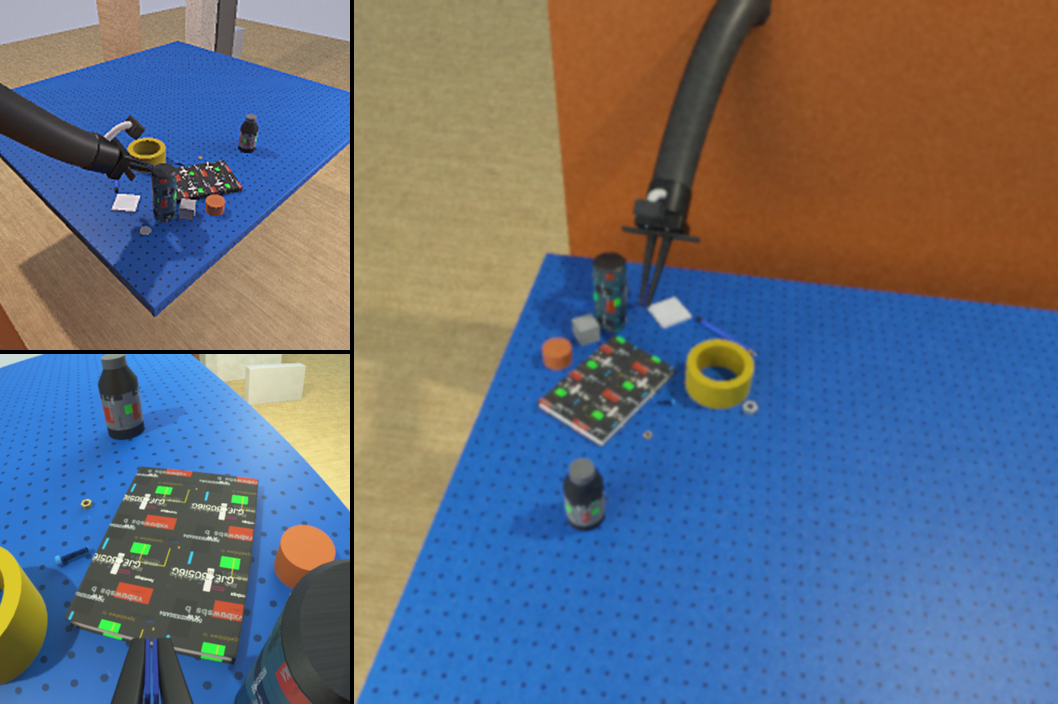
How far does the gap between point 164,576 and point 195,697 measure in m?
0.091

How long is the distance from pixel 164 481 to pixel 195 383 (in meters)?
0.298

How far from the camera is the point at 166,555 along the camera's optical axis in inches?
9.66

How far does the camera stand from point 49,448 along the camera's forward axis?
1.301 ft

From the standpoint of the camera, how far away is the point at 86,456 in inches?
14.65

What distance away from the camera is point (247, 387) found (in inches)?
80.60

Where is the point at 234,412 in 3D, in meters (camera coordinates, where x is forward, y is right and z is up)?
(0.427, 0.087, 0.166)

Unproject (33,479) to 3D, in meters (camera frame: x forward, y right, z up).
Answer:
(0.350, -0.169, 0.060)

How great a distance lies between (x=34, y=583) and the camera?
0.249 m

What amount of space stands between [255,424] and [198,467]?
0.415 feet

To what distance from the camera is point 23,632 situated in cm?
18.7

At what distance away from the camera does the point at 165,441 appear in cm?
38.3

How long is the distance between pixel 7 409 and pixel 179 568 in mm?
503

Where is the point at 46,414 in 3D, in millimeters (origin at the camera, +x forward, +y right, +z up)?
(475, -214, 193)

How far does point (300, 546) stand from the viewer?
0.226 m

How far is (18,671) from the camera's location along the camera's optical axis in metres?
0.191

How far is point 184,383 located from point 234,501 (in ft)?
1.085
